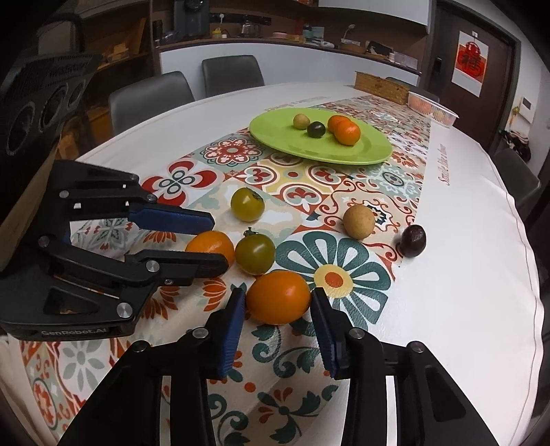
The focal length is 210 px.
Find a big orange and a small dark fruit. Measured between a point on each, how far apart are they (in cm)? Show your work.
Big orange: at (279, 296), depth ~ 11.1 cm
Small dark fruit: at (413, 239), depth ~ 15.3 cm
Offset in the image plane ~ 11.7 cm
Depth offset = 15.3 - 11.1 = 4.2 cm
Distance = sqrt(offset in the image plane**2 + depth offset**2) = sqrt(11.7**2 + 4.2**2) = 12.4 cm
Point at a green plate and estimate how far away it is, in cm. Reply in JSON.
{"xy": [272, 127], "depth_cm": 30.4}
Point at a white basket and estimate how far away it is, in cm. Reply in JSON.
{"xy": [421, 104], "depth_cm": 61.3}
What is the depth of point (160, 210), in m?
0.118
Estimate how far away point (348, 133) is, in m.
0.266
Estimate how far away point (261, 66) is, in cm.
106.7
